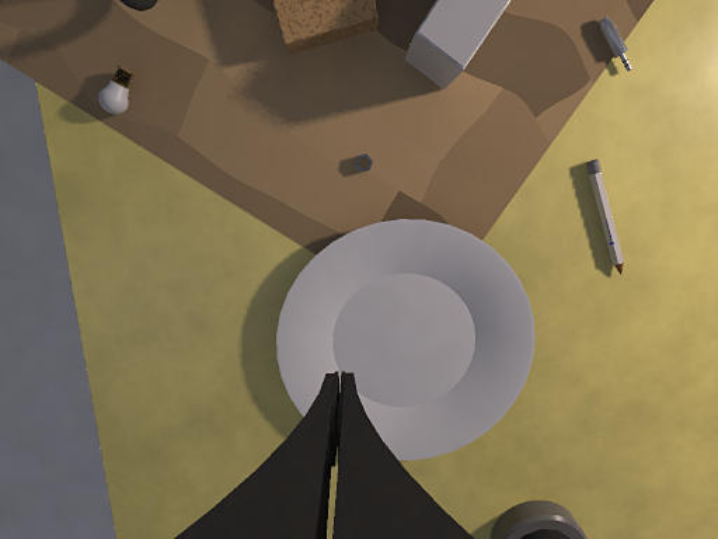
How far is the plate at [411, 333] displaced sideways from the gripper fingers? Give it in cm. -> Right by 5 centimeters.
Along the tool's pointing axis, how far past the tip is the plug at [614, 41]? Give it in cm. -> 25 centimeters.
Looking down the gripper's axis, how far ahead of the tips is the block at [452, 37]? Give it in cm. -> 20 centimeters.
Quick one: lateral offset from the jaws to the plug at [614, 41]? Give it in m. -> Right by 0.19 meters.
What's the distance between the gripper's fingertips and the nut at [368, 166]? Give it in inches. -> 10 inches.
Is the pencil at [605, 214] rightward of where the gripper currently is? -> Yes.
